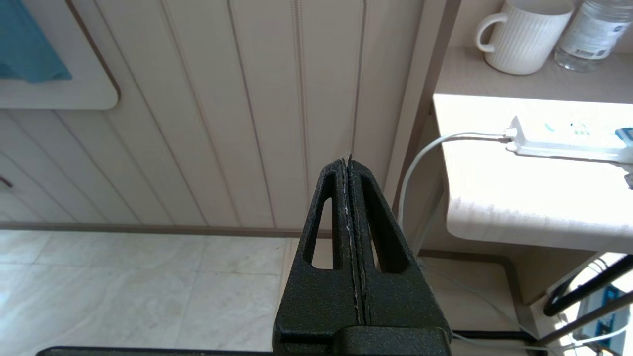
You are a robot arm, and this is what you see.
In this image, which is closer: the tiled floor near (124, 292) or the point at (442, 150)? point at (442, 150)
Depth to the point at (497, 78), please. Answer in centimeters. 51.3
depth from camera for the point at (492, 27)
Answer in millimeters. 511
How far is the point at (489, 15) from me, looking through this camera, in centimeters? 53.6
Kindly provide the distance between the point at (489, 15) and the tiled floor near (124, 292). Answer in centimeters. 124.3
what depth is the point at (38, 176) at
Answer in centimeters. 97.3
